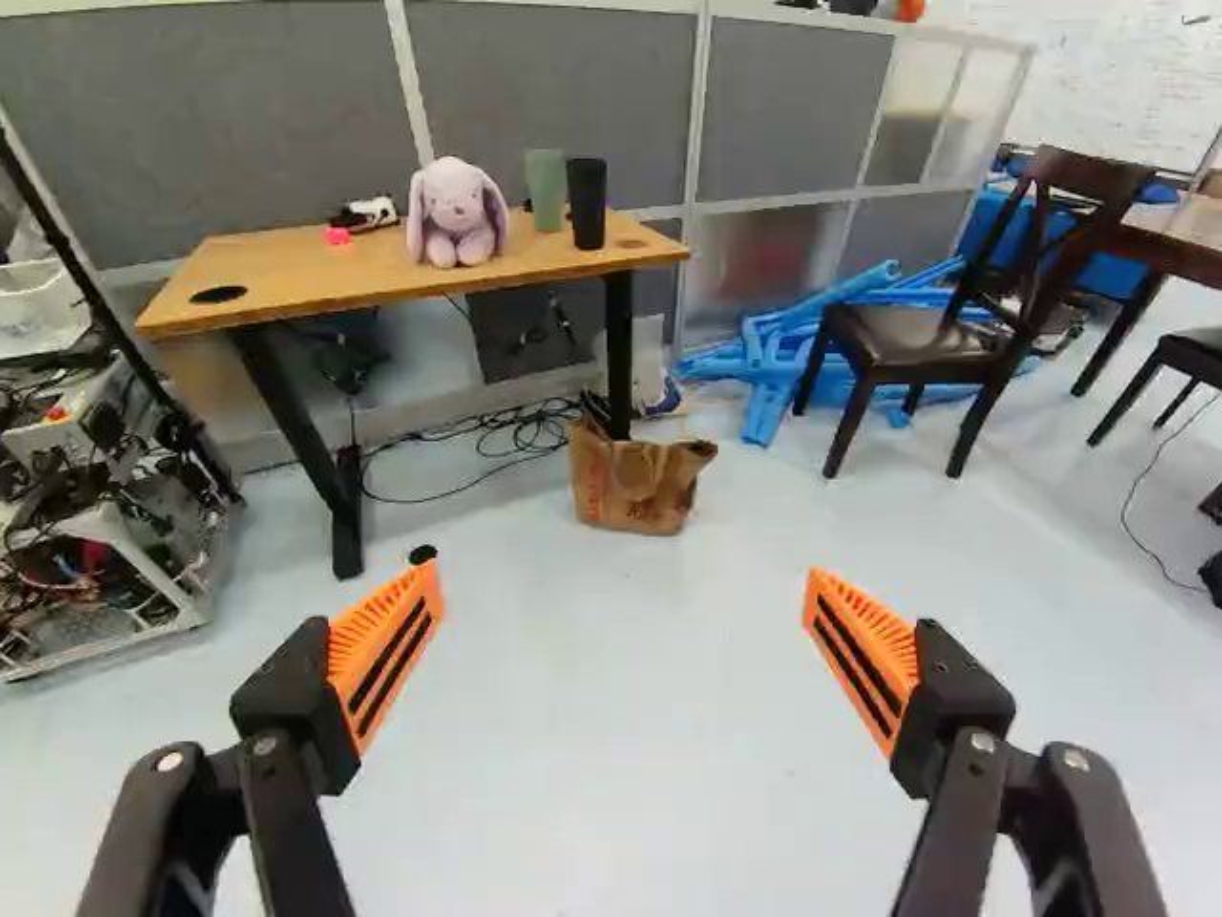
Please give distance of the purple plush rabbit seen at column 457, row 213 from the brown bag seen at column 634, row 482.
28.3 inches.
Please give distance of the wooden-topped table seen at column 306, row 281 from the dark chair seen at column 915, row 335.
61.8 inches.
Please give distance of the black cup seen at column 587, row 205 from the green cup seen at column 547, row 190.
7.2 inches.
please estimate depth for the green cup seen at column 547, row 190
42.6 inches.
How wide is the purple plush rabbit seen at column 457, row 213, so I know how far to open the claw?
7.4 inches.
